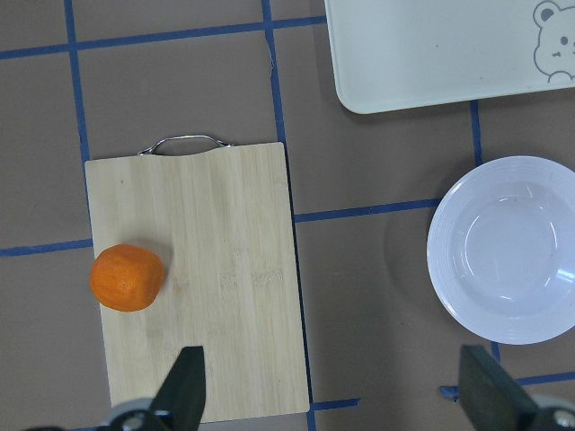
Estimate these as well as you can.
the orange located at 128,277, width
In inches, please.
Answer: Probably around 3in.
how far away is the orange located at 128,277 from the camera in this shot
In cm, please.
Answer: It's roughly 44cm from the lens.
